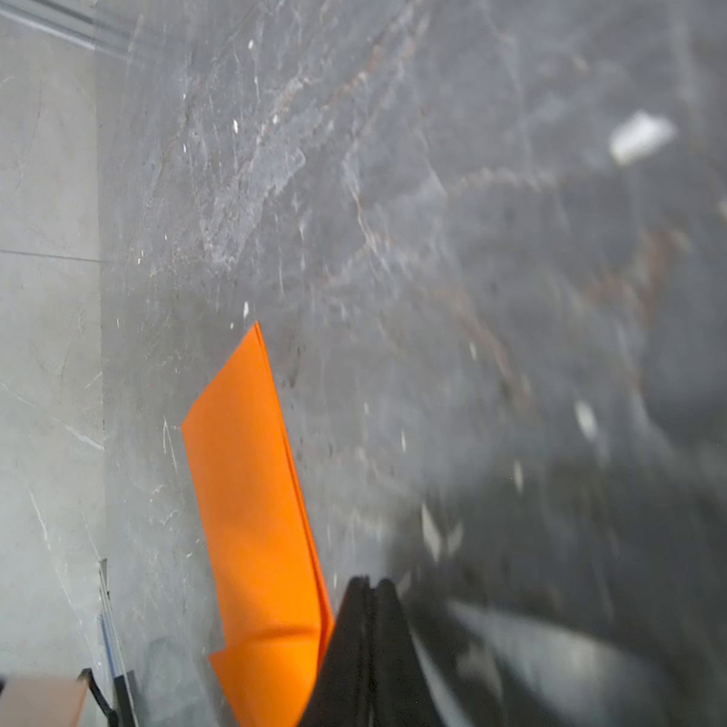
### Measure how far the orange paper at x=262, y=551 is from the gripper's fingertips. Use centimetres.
The fingertips are 7.6 centimeters from the orange paper.

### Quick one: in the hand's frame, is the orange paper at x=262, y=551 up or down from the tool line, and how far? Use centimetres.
It's 4.3 centimeters down.

